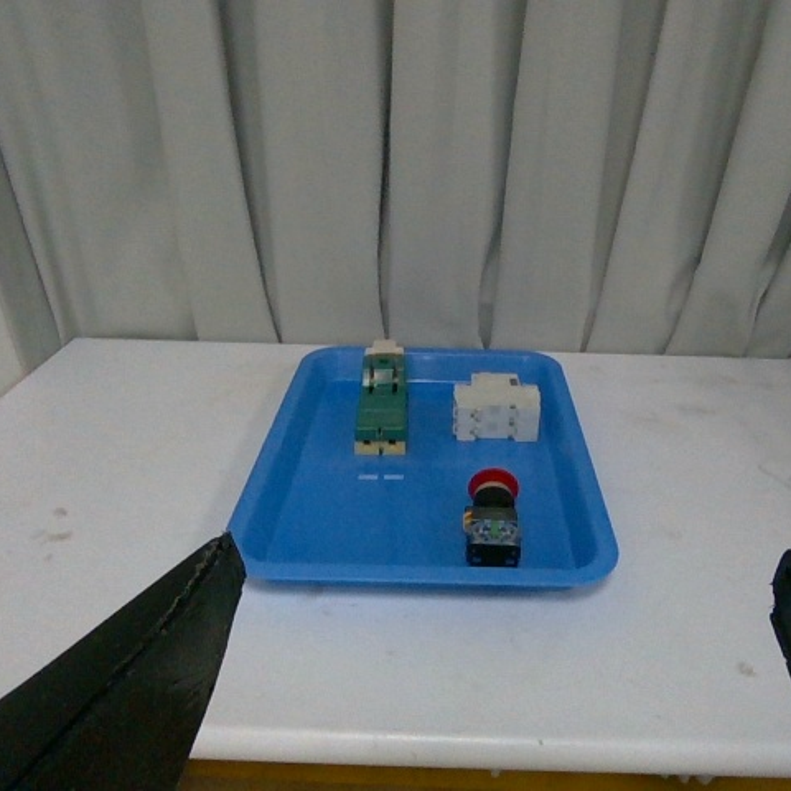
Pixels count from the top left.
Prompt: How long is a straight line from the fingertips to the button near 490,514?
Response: Around 35.9 cm to the button near 490,514.

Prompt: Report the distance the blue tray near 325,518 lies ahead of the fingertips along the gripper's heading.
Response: Looks like 31.4 cm.

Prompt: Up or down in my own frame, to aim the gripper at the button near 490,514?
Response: In the end effector's frame, the vertical direction toward the button near 490,514 is down.

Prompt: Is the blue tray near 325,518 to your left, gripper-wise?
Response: yes

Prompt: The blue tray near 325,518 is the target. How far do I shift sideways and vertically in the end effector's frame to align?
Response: Move 9.4 cm to the left and 25.6 cm down.

